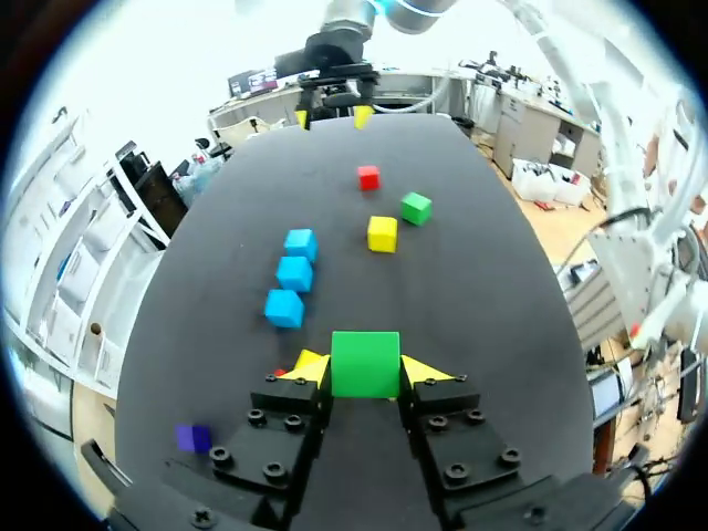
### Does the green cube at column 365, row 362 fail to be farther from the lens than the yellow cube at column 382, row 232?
yes

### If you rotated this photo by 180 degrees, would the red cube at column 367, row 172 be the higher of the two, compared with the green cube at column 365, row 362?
no

